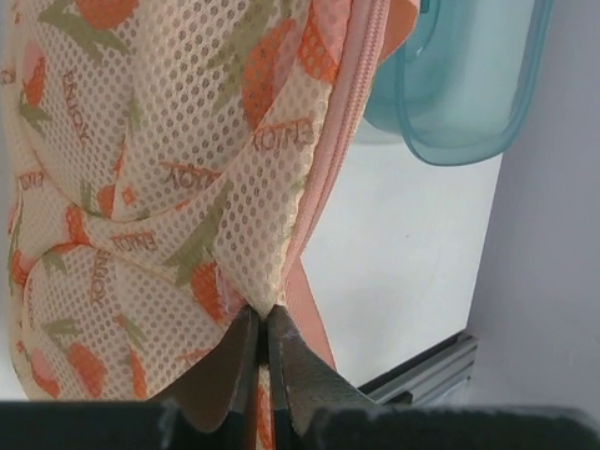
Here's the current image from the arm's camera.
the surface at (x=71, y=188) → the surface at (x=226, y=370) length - 13.3 cm.
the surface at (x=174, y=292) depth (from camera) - 16.3 cm.
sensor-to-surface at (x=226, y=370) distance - 8.9 cm.
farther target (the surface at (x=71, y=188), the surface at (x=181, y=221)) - The surface at (x=71, y=188).
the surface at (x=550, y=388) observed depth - 75.9 cm.
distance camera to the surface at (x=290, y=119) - 13.1 cm.
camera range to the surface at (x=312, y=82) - 12.7 cm.
